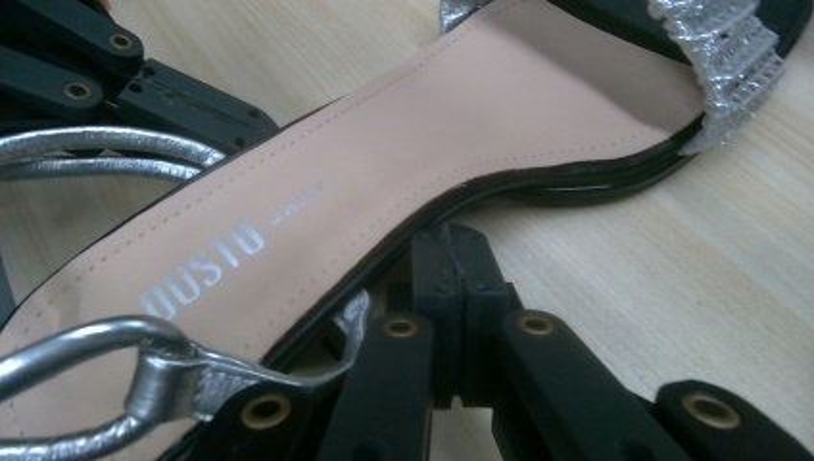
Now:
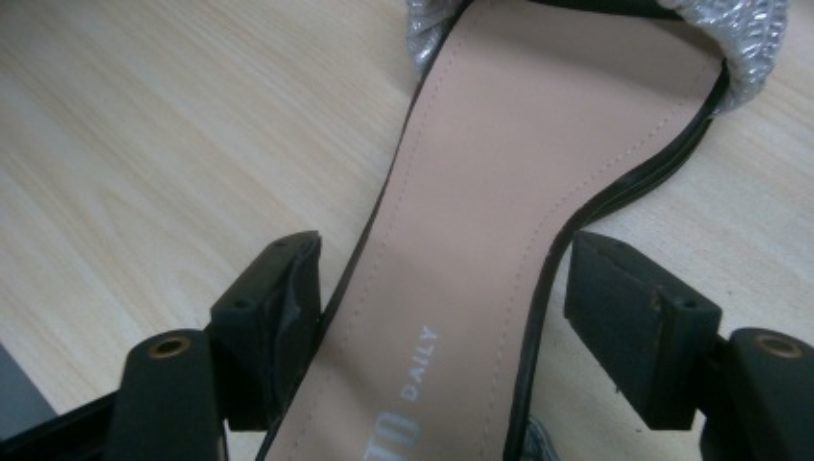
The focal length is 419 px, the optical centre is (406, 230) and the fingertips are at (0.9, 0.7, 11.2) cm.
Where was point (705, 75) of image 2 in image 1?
[684, 113]
